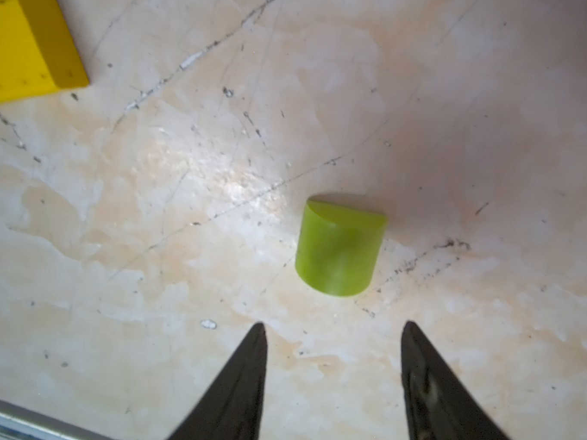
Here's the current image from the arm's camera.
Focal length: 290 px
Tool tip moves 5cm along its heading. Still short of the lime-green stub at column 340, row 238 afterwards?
No

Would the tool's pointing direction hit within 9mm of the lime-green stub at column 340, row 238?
No

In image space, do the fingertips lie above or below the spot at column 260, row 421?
Above

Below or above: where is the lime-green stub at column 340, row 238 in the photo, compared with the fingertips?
Above

